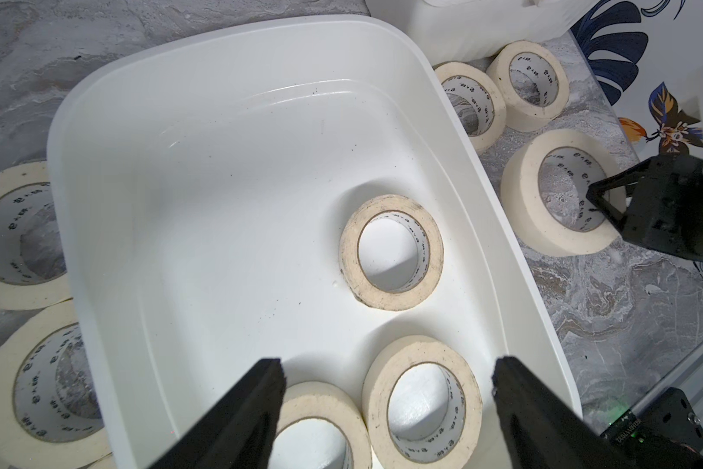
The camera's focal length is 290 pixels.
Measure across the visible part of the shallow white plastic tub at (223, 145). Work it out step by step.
True size ≈ 33.3 cm
Edge pixels: (81, 326), (507, 223)
Size in pixels = √((507 - 81)² + (326 - 223)²) = 438 px
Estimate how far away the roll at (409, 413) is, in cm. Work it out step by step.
True size ≈ 11.4 cm
Edge pixels: (367, 425), (480, 395)
Size in pixels = √((480 - 367)² + (425 - 395)²) = 117 px
Distance from the camera = focal length · true size / size in pixels = 290 · 11.4 / 117 = 28.3 cm
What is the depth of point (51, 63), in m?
0.301
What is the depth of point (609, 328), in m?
0.384
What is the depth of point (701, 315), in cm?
42.1
